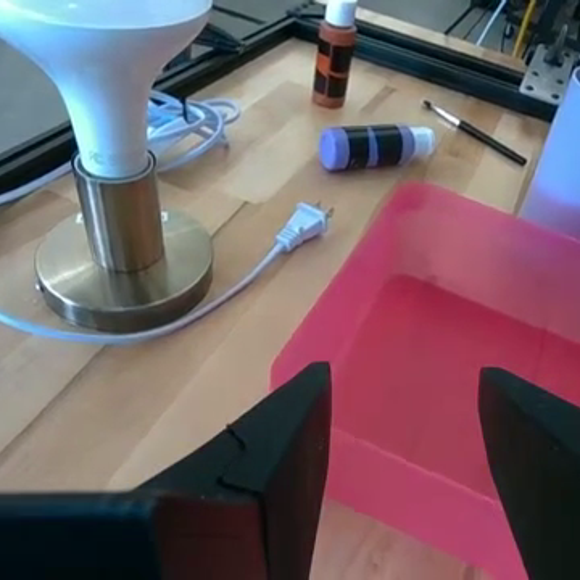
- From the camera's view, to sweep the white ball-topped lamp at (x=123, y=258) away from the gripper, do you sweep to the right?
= no
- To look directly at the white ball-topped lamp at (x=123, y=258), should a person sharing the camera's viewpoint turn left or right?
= left
